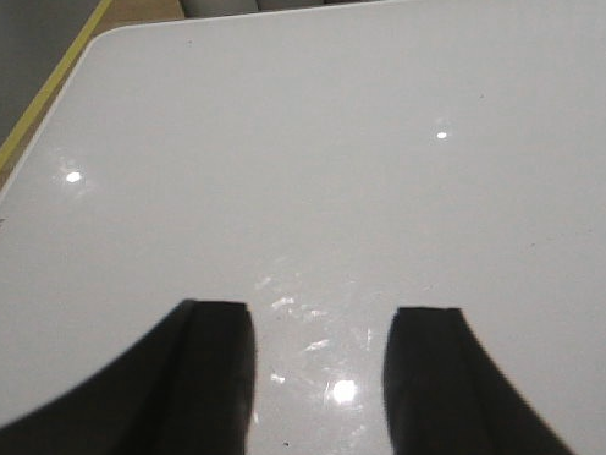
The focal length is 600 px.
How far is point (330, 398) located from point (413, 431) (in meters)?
0.314

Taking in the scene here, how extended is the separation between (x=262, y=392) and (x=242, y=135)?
29.4 cm

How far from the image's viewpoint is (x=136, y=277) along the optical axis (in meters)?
0.488

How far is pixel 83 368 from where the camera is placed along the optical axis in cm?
43.1

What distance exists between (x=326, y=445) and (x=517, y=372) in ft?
0.423

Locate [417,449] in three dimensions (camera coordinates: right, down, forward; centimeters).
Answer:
(1.5, 2.9, 7.9)

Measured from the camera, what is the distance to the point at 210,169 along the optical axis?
0.575 meters

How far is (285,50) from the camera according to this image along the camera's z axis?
0.722 metres

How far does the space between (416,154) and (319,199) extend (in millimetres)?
103

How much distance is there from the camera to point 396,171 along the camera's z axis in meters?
0.535

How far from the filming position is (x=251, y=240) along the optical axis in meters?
0.499

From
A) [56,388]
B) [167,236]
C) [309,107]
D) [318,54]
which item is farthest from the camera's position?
[318,54]

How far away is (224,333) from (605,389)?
1.108 ft

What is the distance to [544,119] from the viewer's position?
0.560 m

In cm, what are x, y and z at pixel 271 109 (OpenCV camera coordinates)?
(-3.3, -12.5, 63.4)

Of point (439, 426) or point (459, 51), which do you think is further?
point (459, 51)

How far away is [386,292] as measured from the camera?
0.440m

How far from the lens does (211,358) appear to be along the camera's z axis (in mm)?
97

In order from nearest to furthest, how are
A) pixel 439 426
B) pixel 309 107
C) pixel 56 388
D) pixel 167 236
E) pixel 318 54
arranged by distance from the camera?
pixel 439 426
pixel 56 388
pixel 167 236
pixel 309 107
pixel 318 54

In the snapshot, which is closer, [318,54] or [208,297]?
[208,297]

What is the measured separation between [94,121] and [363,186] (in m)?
0.321

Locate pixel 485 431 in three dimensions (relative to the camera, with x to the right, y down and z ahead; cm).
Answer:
(2.4, 2.7, 8.0)

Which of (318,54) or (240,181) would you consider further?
(318,54)
